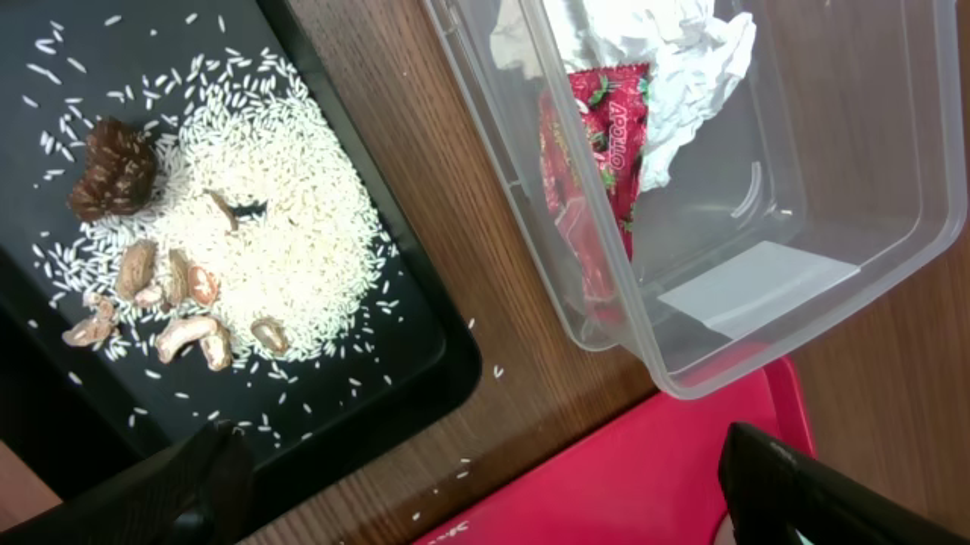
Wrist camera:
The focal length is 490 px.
Compared with the fingertips, the black tray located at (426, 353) sits off to the side by 34 mm left.
In this image, the red wrapper located at (608, 88) sits on the gripper's right.
To point straight at the red wrapper located at (608, 88), the robot's hand shifts in its camera picture up.
